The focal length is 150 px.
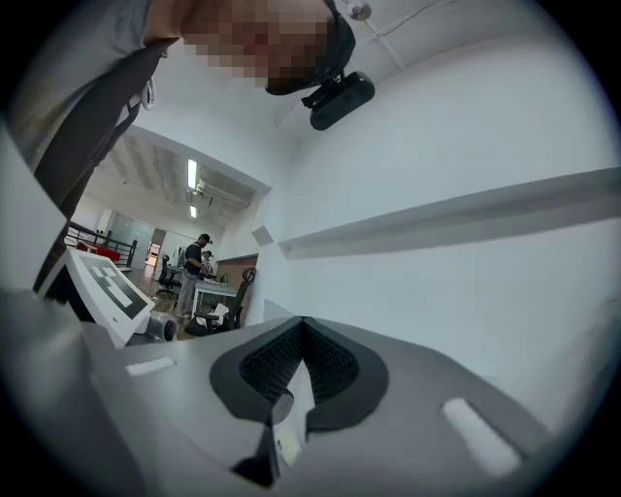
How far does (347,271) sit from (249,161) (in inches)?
63.97

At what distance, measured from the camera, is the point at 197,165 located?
91.94 inches

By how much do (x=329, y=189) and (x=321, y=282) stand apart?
2.453ft

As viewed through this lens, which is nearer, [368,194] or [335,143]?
[368,194]

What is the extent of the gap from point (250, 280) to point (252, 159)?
1466 mm

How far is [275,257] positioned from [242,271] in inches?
69.34

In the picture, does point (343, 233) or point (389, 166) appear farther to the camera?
point (343, 233)

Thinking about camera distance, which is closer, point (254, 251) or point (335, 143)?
point (335, 143)

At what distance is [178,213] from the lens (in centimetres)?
479.9

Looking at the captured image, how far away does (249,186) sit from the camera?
1.747 metres

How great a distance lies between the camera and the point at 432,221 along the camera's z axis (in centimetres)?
63.3

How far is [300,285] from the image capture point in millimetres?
1329

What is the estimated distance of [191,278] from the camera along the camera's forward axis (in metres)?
2.309

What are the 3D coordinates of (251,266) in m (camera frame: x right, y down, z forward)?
(-1.039, 0.368, 2.522)

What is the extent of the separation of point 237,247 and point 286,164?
2275 mm

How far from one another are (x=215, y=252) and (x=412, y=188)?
272.65 inches

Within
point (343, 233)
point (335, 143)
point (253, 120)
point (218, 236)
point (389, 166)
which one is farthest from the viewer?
point (218, 236)

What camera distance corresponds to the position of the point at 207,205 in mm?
4380

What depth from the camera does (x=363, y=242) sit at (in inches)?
37.34

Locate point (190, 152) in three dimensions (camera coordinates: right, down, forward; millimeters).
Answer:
(-1285, -1009, 1162)

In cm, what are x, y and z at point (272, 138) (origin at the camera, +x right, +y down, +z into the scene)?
(-51.9, -150.0, 173.7)

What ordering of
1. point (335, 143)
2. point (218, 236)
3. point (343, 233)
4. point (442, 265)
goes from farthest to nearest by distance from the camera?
point (218, 236), point (335, 143), point (343, 233), point (442, 265)

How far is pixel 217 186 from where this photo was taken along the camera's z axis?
11.173ft
